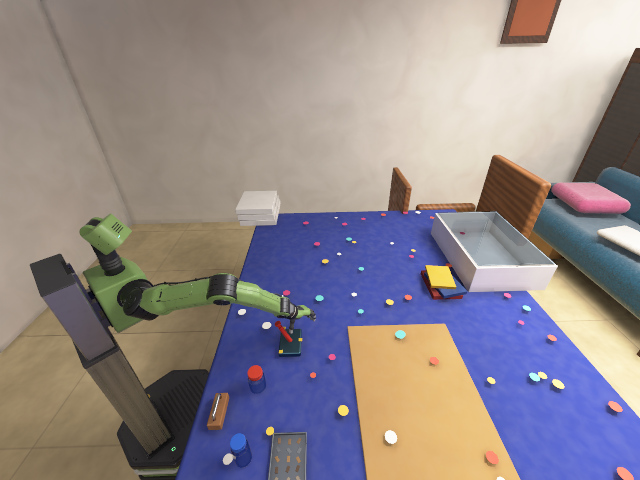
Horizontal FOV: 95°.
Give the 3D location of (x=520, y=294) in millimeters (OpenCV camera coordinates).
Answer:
(1098, 298, 1618)

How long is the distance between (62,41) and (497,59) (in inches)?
165.36

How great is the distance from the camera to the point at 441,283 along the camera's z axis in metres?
1.60

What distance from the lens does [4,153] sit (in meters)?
2.29

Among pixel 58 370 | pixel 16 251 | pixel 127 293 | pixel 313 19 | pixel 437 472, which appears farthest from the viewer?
pixel 313 19

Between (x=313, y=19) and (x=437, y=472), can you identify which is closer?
(x=437, y=472)

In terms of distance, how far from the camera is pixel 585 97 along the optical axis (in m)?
3.15

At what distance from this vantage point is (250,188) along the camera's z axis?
3.63 meters

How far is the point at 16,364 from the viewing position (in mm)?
2141

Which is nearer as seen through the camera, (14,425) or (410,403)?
(410,403)

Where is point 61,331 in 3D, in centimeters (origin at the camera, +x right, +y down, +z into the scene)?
(-209.0, 74.0, 238.9)

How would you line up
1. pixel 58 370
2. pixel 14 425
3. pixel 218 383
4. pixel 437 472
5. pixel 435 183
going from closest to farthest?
pixel 437 472
pixel 218 383
pixel 14 425
pixel 58 370
pixel 435 183

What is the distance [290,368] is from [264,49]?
2901 mm

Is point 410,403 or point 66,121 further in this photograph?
point 66,121

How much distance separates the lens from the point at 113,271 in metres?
1.09

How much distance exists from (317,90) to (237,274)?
2.06 meters

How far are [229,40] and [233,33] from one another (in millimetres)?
72

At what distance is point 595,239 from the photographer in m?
2.51

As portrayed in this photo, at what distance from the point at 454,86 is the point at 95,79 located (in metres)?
3.65

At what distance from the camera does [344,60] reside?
2.92m

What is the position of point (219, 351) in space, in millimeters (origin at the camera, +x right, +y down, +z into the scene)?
(-456, 506, 1341)

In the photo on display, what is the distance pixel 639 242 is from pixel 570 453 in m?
2.17

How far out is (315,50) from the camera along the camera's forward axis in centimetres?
287.0
